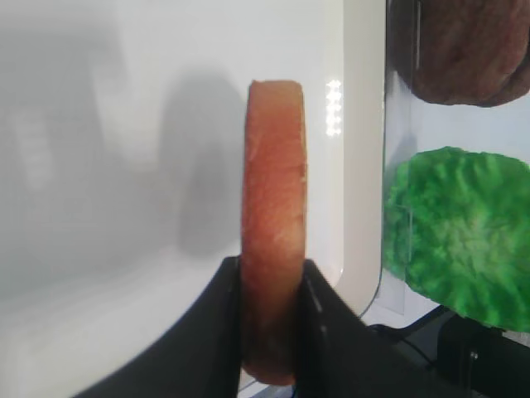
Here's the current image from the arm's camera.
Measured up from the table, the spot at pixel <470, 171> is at 50 mm.
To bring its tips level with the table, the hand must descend 87 mm.
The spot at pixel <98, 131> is 0 mm above the table.
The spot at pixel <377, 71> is 17 mm above the table.
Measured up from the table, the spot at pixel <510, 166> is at 70 mm.
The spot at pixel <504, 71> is 75 mm above the table.
